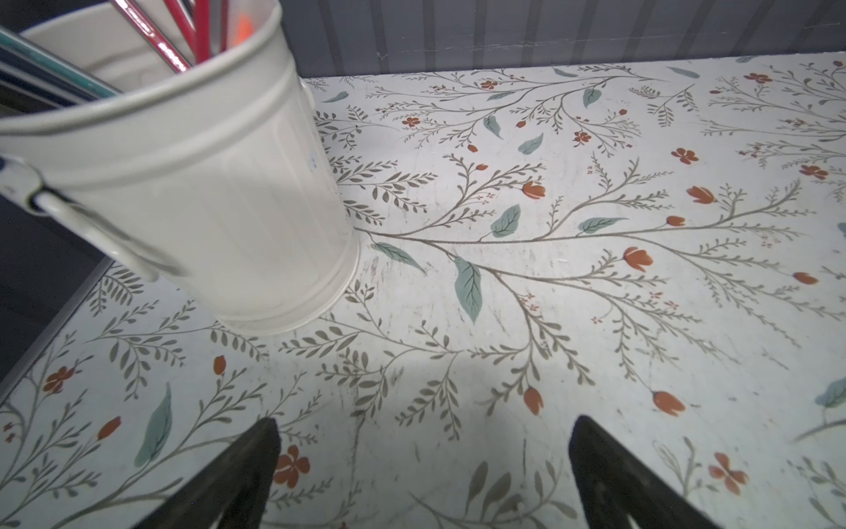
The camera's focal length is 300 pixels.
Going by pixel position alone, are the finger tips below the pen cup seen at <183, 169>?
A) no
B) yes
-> B) yes
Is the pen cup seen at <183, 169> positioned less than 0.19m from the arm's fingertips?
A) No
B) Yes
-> B) Yes
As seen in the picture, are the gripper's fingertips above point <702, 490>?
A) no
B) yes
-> B) yes
